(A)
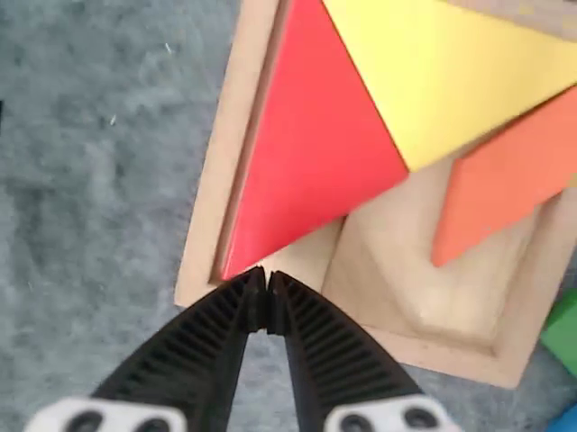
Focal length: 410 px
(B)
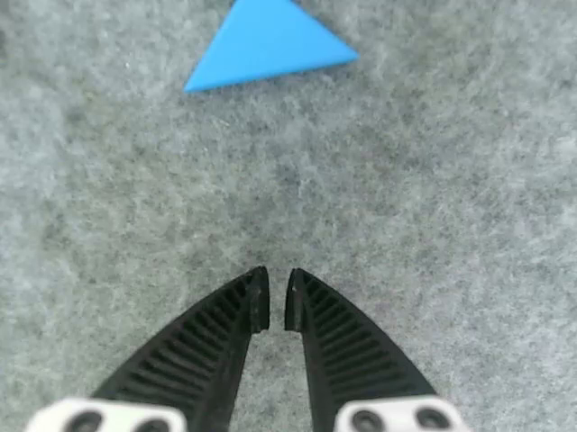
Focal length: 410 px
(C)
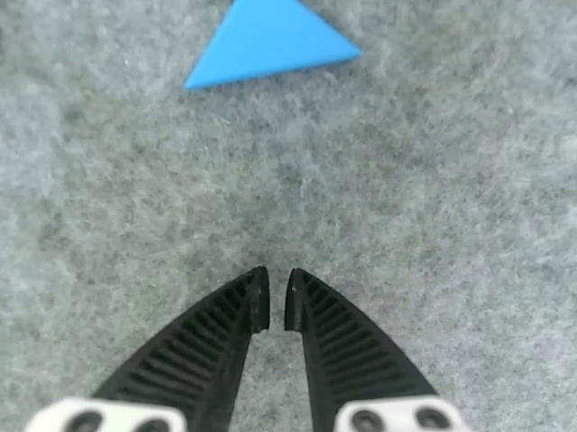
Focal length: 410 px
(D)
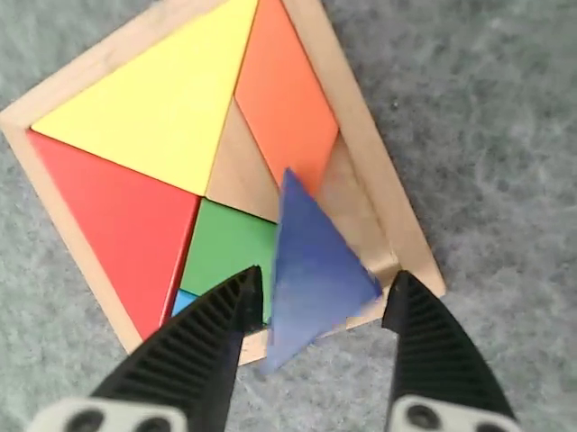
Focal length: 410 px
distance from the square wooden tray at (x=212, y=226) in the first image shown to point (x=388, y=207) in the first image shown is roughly 5.9 cm
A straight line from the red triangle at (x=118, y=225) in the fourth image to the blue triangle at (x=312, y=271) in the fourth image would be 7.5 cm long.
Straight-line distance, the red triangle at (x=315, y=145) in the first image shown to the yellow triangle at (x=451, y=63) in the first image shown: 4.7 cm.
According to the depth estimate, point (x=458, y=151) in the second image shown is 12.7 cm from the camera.
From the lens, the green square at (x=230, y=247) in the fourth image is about 14.1 cm away.
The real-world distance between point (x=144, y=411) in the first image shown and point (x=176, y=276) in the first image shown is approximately 7.2 cm.
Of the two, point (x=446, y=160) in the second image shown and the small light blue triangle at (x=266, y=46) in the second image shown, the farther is point (x=446, y=160) in the second image shown.
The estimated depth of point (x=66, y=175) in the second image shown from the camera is 11.3 cm.
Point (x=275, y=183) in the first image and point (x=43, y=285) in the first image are 8.9 cm apart.
